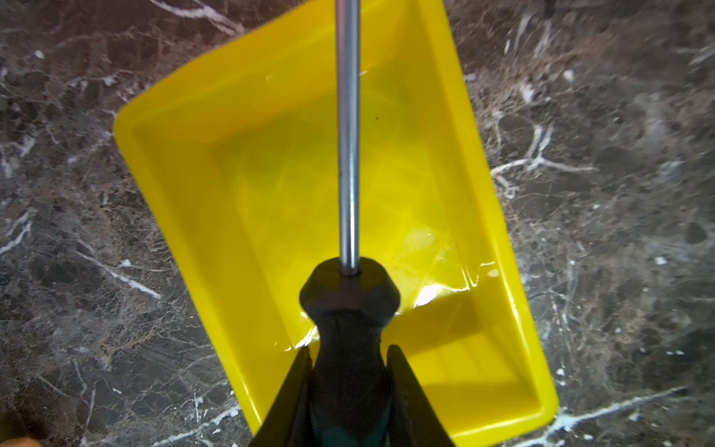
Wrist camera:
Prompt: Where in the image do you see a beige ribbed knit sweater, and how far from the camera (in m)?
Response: I can't see the beige ribbed knit sweater here.

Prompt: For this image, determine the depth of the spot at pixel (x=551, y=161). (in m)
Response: 0.202 meters

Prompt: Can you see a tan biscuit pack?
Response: no

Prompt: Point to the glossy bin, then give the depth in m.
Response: (x=216, y=162), 0.200 meters

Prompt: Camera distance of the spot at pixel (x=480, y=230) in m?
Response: 0.133 meters

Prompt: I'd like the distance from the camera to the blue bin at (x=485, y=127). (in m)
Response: I don't see the blue bin anywhere in the frame.

